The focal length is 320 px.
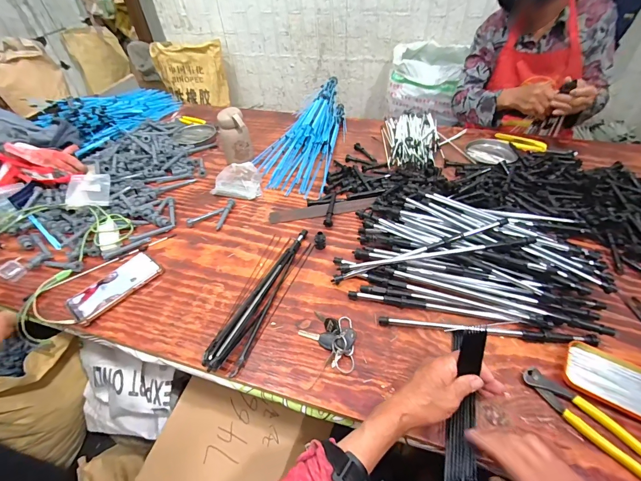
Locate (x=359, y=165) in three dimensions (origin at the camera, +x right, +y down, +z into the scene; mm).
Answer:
(104, -201, 864)

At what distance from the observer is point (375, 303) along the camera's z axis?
0.573m

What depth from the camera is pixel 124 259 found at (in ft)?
2.239

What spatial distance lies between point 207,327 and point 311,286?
196 millimetres

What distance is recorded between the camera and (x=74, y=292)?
2.041 ft

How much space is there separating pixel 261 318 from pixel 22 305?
45.6 centimetres

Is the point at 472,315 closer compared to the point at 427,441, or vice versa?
the point at 427,441

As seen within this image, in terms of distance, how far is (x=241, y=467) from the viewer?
0.612 m

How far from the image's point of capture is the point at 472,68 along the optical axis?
1.057 metres

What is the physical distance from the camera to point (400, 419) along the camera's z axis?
15.22 inches

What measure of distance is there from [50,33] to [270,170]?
224.1cm

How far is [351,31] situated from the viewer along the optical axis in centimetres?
154.0

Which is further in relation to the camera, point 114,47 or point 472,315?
point 114,47

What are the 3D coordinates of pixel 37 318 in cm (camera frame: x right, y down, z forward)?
(-52.7, 14.5, 60.1)

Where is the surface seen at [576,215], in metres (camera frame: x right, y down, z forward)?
(0.517, -0.050, 0.653)

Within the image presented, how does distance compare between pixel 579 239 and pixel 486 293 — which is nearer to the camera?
pixel 486 293

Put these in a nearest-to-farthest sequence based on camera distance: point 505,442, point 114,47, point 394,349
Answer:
1. point 505,442
2. point 394,349
3. point 114,47

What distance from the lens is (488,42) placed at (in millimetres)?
1023

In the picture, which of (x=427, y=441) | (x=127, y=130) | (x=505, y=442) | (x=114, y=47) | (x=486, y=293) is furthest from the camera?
(x=114, y=47)

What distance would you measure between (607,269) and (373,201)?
44.6cm

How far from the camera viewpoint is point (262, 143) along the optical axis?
1.004 meters

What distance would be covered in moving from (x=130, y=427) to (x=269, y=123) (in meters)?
0.956

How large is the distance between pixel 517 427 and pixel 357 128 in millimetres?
895
